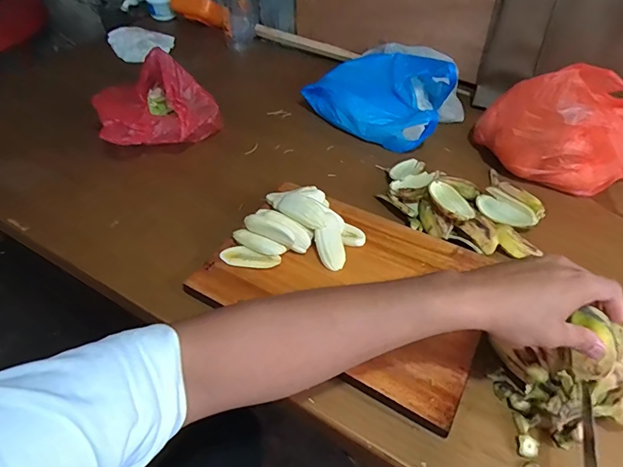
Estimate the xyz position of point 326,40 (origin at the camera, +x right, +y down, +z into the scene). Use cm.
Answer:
(4.0, -50.0, 109.5)

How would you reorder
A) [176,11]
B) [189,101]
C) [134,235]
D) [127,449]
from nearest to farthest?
[127,449], [134,235], [189,101], [176,11]

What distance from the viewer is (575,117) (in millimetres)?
618

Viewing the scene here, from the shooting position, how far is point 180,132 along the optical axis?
752 mm

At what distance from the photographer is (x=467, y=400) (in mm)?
473

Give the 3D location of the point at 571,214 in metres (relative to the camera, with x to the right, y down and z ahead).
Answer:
(0.423, -0.031, 0.689)

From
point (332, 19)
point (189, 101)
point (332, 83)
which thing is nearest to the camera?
point (189, 101)

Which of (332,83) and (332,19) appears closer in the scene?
(332,83)

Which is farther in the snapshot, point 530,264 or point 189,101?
point 189,101

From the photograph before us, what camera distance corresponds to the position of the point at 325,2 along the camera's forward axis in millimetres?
1033

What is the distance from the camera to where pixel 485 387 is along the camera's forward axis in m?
0.484

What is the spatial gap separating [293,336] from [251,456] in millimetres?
510

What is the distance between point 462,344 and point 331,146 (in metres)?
0.444

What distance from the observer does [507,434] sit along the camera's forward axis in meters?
0.448

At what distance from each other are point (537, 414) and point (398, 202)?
13.33 inches

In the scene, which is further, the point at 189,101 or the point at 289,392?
the point at 189,101

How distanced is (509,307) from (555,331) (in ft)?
0.142

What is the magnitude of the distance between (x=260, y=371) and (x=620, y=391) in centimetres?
37.8

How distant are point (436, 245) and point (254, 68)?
87.4 cm

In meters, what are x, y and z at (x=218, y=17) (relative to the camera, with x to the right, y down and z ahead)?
(-0.277, -0.644, 1.259)

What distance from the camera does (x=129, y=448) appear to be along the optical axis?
0.272 metres

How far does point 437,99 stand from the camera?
0.864 m

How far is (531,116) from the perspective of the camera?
645mm
